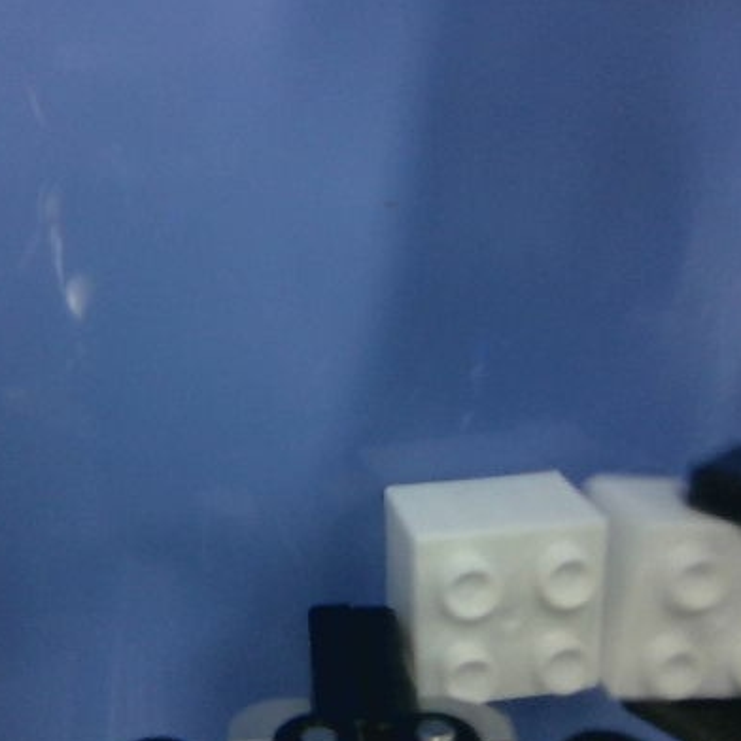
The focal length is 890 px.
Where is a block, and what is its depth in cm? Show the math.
Location: (494, 560)
Edge pixels: (494, 480), (499, 699)
Apparent size = √((499 - 494)² + (699 - 480)²) = 219 px
Actual size ≈ 3.7 cm
Depth = focal length · actual size / apparent size = 890 · 3.7 / 219 = 15.0 cm
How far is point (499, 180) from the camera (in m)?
0.150
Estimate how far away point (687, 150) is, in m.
0.153
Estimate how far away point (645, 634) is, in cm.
14.6
